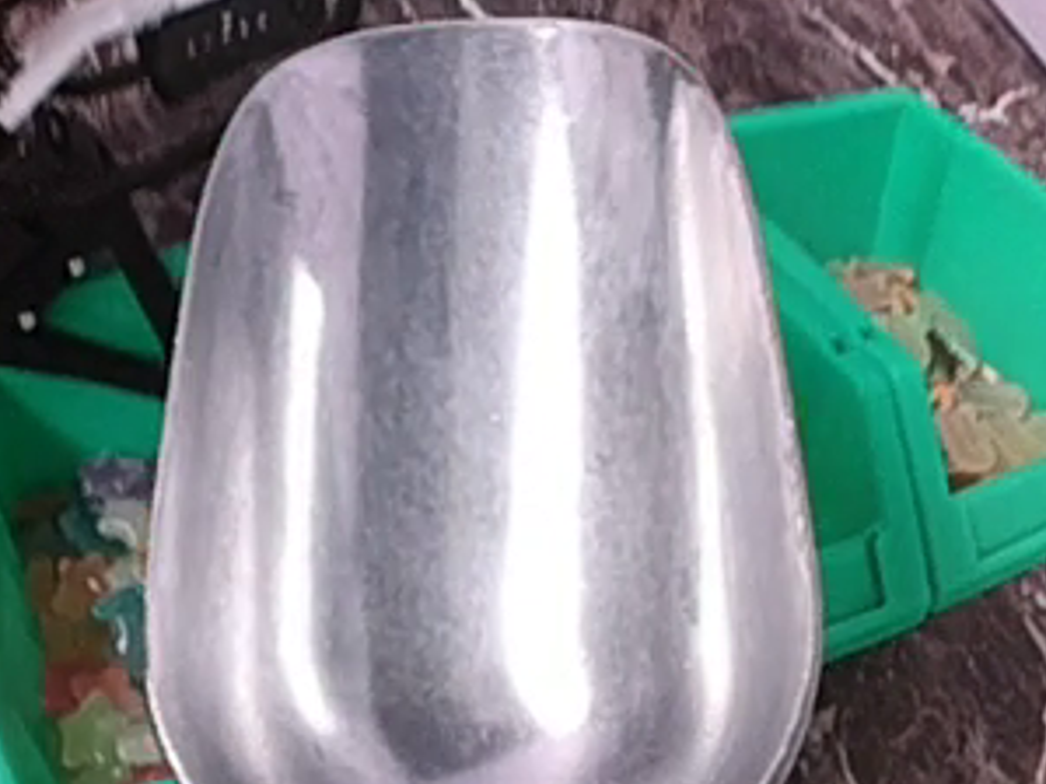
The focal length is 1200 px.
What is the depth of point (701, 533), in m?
0.102
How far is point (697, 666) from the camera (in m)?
0.097
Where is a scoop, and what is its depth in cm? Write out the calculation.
Location: (488, 579)
Edge pixels: (152, 624), (816, 624)
Span in pixels = 816 - 152 = 664 px
True span ~ 5.6 cm
Distance from the camera = focal length * true span / span in pixels = 1200 * 5.6 / 664 = 10.1 cm
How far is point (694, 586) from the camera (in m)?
0.100
